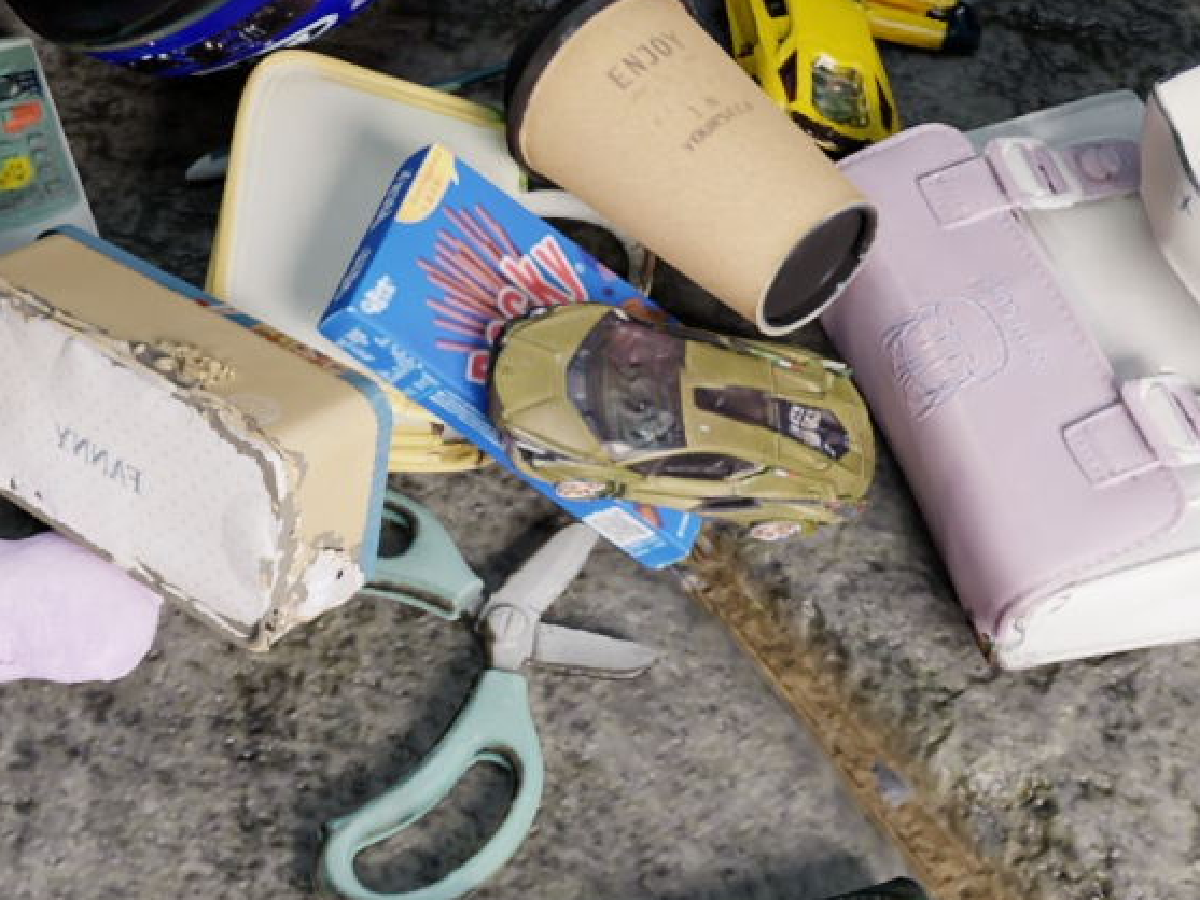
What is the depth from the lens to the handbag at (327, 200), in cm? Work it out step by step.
Edges: (264, 61), (603, 223)
True span across the line of sight ~ 14.7 cm
Span in pixels = sqrt((603 - 264)**2 + (223 - 61)**2) = 376 px
Focal length ~ 1980 px
Depth = focal length * true span / span in pixels = 1980 * 14.7 / 376 = 77.4 cm
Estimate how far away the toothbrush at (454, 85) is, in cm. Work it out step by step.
Edges: (184, 176), (503, 64)
True span across the line of sight ~ 14.5 cm
Span in pixels = sqrt((503 - 184)**2 + (176 - 64)**2) = 338 px
Depth = focal length * true span / span in pixels = 1980 * 14.5 / 338 = 84.9 cm
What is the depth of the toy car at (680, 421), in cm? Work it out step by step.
Edges: (489, 380), (876, 463)
True span across the line of sight ~ 14.0 cm
Span in pixels = sqrt((876 - 489)**2 + (463 - 380)**2) = 396 px
Depth = focal length * true span / span in pixels = 1980 * 14.0 / 396 = 70.0 cm
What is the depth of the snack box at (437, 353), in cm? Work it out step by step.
Edges: (346, 269), (702, 522)
True span across the line of sight ~ 15.9 cm
Span in pixels = sqrt((702 - 346)**2 + (522 - 269)**2) = 437 px
Depth = focal length * true span / span in pixels = 1980 * 15.9 / 437 = 72.0 cm
